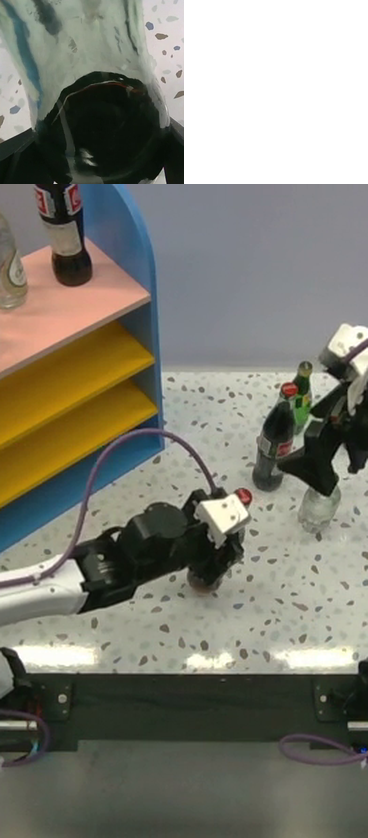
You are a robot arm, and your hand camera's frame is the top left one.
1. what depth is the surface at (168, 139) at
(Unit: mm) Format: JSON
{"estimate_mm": 111}
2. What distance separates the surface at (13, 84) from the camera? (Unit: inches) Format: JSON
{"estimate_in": 13.9}
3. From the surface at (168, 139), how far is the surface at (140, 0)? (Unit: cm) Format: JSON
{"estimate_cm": 30.1}
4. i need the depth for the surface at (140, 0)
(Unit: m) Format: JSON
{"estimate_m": 0.352}
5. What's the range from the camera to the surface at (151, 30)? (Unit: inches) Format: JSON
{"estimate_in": 13.3}
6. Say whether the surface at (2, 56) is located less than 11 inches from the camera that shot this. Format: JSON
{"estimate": false}
